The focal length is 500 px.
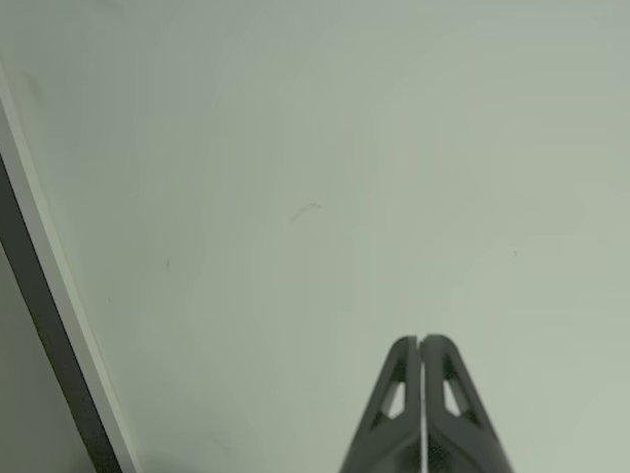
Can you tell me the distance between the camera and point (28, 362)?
69.7cm

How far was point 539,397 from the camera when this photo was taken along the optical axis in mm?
616

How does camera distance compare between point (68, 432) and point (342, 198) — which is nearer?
point (342, 198)

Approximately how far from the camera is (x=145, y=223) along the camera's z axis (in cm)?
63.3

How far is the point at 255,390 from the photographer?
2.281 feet

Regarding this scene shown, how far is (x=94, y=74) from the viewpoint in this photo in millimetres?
579

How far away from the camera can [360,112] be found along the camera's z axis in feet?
1.761

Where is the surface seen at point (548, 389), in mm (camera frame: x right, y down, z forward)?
(310, 202, 611)

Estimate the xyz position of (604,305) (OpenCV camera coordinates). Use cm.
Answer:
(35.1, 8.0, 55.5)

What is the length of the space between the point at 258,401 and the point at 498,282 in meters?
0.370

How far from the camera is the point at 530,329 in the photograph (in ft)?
1.920

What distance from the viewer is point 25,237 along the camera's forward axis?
2.166 feet

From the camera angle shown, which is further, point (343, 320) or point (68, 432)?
point (68, 432)

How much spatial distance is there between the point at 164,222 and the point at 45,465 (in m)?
0.388

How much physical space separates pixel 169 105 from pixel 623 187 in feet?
1.601

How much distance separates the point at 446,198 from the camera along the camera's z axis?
0.550 metres

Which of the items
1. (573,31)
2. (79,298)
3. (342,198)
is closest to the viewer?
(573,31)

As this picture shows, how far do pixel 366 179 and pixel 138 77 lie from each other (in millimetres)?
250

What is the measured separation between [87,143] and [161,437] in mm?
425

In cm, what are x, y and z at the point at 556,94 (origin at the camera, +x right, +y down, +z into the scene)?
(24.0, -14.4, 49.0)

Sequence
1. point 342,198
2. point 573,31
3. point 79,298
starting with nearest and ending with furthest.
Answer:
point 573,31
point 342,198
point 79,298

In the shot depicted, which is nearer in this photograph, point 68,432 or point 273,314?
point 273,314

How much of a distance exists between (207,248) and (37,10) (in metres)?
0.278
